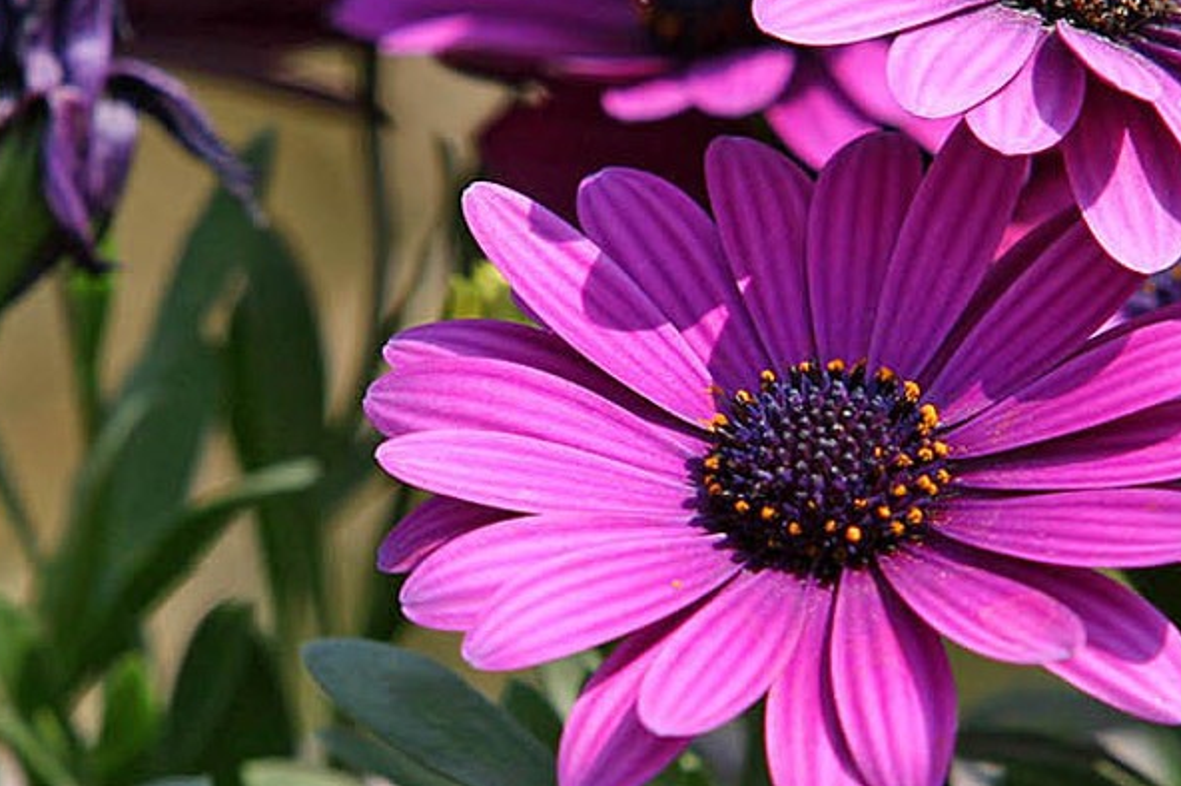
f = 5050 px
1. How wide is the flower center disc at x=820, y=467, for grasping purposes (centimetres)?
1.6 centimeters.
